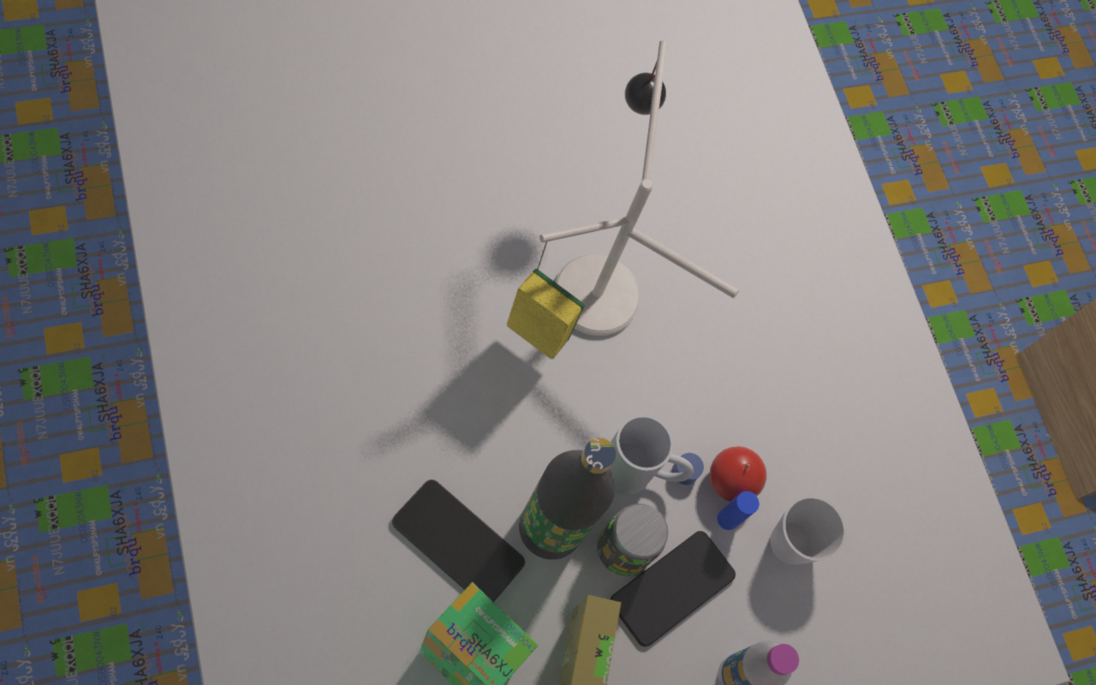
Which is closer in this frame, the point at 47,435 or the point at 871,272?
the point at 871,272

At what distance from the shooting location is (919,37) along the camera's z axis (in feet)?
9.311

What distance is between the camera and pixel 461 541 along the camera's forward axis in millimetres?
1344

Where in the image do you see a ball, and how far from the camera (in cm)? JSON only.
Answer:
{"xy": [642, 93], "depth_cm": 132.3}

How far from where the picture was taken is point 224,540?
4.306 feet

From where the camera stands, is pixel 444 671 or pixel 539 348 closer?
pixel 444 671

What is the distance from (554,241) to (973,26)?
182.5cm

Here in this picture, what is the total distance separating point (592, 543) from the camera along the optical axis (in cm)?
137.4

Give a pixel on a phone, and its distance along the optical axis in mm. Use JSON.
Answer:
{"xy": [458, 540], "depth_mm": 1343}

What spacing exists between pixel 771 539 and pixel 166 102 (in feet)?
3.063

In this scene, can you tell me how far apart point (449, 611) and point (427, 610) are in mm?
171

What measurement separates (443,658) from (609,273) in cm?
49.2

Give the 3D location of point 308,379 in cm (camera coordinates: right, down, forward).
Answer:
(-28.4, 4.4, 139.7)

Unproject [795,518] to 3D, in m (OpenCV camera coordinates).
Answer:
(0.295, 0.210, 1.404)

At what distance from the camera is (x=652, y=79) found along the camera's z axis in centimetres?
132.7

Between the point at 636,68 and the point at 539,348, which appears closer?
the point at 539,348

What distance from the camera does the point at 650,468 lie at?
1.306 m

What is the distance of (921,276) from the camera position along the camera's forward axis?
2.585m

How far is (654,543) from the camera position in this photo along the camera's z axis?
128.8 centimetres
